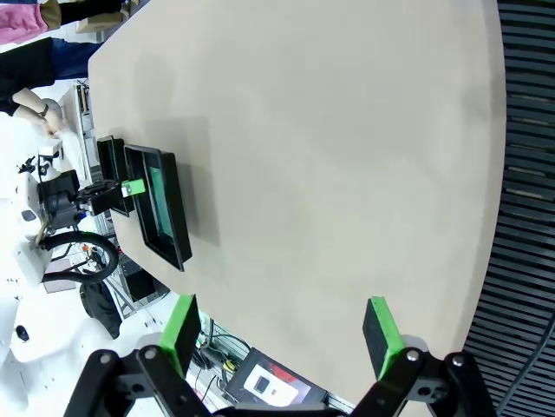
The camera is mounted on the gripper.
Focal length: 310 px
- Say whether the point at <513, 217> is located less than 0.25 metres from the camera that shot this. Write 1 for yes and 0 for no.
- 1
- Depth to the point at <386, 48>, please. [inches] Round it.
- 8 inches
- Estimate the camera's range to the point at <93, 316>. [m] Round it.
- 1.76 metres
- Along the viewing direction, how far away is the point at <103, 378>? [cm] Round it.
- 8 centimetres
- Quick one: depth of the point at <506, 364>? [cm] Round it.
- 19 centimetres
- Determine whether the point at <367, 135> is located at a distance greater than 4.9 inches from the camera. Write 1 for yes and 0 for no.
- 1
